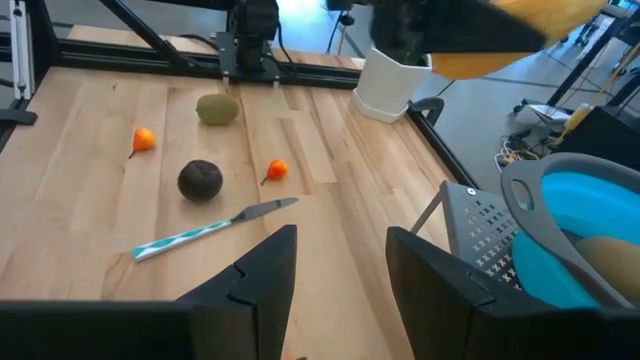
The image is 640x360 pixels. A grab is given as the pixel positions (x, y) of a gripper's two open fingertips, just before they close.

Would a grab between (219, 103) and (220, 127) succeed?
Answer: Yes

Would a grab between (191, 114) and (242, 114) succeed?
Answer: Yes

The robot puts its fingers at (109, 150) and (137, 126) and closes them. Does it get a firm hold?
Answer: No

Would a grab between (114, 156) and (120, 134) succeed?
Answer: No

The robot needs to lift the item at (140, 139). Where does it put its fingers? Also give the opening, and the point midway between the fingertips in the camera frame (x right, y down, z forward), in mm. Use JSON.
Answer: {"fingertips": [[132, 135], [156, 153]], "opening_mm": 56, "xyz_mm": [-266, -59, 495]}

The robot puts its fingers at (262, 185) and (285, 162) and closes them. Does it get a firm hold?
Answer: Yes

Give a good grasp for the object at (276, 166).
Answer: [[261, 181], [290, 168]]

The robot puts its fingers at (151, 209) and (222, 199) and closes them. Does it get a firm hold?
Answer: No

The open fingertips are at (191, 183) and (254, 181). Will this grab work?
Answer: No

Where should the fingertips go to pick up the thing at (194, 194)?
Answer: [[169, 187], [229, 186]]

